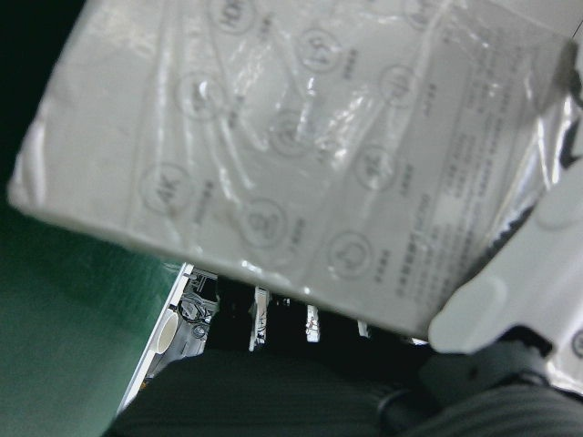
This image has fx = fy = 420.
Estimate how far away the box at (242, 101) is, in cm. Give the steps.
Physical span ≈ 10.3 cm
Endpoints: (65, 46), (526, 191)
Apparent span = √((526 - 65)² + (191 - 46)²) = 483 px
Depth = focal length · physical span / apparent span = 420 · 10.3 / 483 = 9.0 cm
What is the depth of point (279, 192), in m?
0.089
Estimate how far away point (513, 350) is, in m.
0.078
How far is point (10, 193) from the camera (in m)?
0.086
